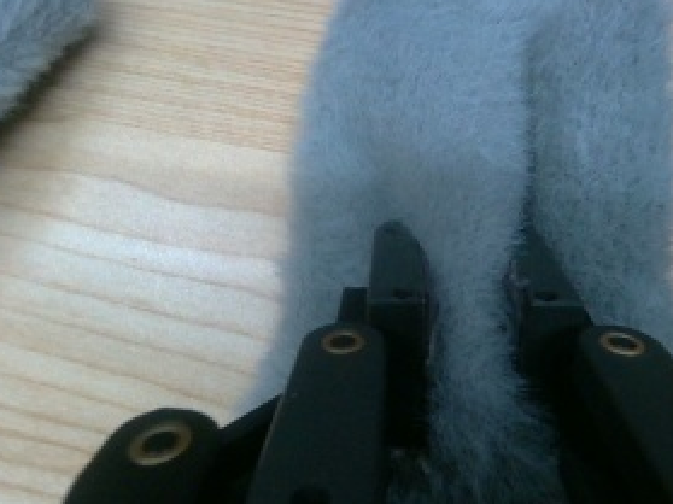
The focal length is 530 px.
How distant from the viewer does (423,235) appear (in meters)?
0.095

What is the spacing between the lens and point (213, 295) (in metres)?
0.122

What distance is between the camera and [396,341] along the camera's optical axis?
0.076 metres

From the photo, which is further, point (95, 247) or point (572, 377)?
point (95, 247)

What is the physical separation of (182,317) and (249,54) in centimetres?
8.2

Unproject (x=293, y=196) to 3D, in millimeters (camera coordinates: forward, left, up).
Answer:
(126, 10, 13)

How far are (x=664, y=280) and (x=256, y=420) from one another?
7.6 centimetres

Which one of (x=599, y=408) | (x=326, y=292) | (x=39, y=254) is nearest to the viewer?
(x=599, y=408)

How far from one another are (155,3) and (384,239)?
0.125 meters

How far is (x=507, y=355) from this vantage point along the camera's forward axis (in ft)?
0.269

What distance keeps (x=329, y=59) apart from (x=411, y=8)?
0.026 m

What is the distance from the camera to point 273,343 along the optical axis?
115 mm

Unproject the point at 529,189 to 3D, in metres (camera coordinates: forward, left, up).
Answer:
(0.099, -0.038, 0.012)

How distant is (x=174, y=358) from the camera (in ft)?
0.380

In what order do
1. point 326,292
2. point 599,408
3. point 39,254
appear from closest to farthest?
point 599,408
point 326,292
point 39,254

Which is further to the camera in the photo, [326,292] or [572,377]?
[326,292]

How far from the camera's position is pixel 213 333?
0.118m

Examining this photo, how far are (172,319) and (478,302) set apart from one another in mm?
68

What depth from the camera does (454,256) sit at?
91mm

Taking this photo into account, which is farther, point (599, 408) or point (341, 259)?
point (341, 259)

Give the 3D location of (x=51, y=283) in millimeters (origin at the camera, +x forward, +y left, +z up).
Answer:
(126, 63, -7)

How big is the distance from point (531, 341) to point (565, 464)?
0.018 metres

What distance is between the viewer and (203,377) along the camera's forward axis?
11.4cm
